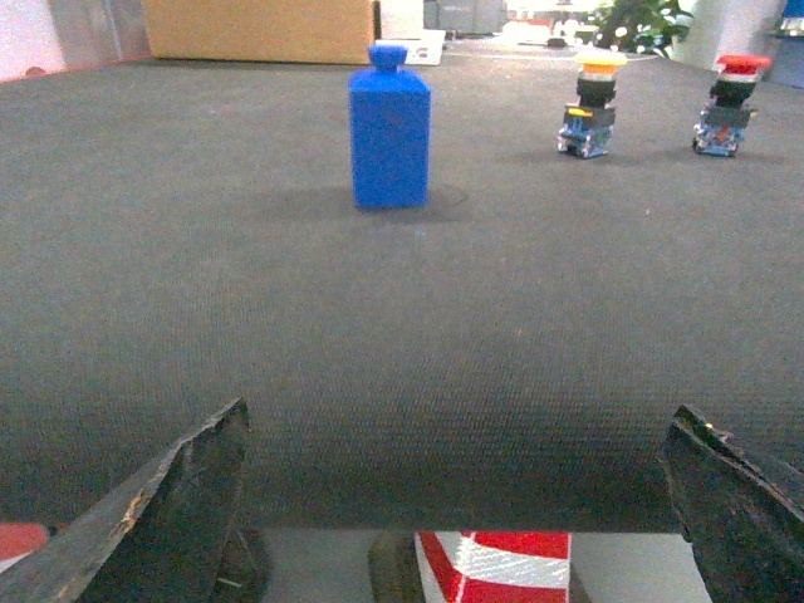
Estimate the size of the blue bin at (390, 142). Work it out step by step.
Actual size ≈ 9.2 cm
Endpoints: (390, 47), (390, 207)
Apparent size = 207 − 47 = 160 px
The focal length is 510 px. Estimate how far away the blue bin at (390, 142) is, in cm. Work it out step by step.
Distance from the camera = focal length × actual size / apparent size = 510 × 9.2 / 160 = 29.3 cm
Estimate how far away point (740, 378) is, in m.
0.191
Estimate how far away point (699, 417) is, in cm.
9.2
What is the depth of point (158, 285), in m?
0.237
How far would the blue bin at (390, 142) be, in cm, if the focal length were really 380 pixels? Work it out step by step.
Distance from the camera = focal length × actual size / apparent size = 380 × 9.2 / 160 = 21.8 cm
